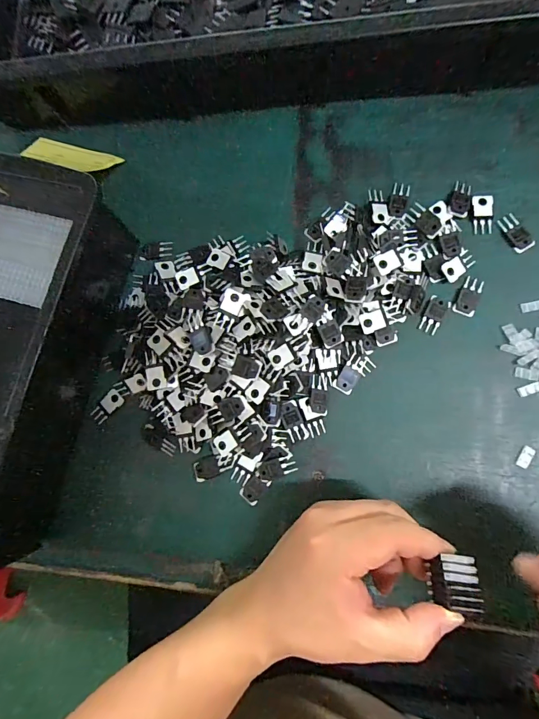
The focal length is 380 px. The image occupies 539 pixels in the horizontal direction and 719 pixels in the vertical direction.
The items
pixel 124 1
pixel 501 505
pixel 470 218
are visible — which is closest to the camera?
pixel 501 505

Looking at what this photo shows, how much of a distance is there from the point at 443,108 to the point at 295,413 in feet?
0.96

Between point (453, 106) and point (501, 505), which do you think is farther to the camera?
point (453, 106)

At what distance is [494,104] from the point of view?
0.32m

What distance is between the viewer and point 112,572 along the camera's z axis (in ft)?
0.99

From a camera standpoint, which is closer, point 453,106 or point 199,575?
point 199,575

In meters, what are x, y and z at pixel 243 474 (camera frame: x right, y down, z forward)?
(-0.021, 0.090, 0.299)

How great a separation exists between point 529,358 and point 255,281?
21.4cm

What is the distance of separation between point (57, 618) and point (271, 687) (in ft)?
3.81

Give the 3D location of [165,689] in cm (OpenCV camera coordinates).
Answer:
(-6.6, 20.8, 24.0)

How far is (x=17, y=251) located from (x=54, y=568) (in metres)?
0.27

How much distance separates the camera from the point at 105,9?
37.1 cm

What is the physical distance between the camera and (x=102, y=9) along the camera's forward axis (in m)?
0.37

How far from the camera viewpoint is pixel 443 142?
1.060 feet

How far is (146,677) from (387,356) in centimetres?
27.9

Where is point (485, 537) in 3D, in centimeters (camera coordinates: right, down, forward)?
(15.7, 12.9, 27.6)

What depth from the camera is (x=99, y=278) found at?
1.075 feet

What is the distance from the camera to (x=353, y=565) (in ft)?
0.69

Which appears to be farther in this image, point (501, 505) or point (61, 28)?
point (61, 28)

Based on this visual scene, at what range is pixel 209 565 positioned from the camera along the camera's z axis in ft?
0.97

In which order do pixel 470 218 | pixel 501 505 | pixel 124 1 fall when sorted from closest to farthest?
pixel 501 505
pixel 470 218
pixel 124 1

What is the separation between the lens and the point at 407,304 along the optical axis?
0.30 meters

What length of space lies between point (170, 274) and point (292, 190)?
0.13m
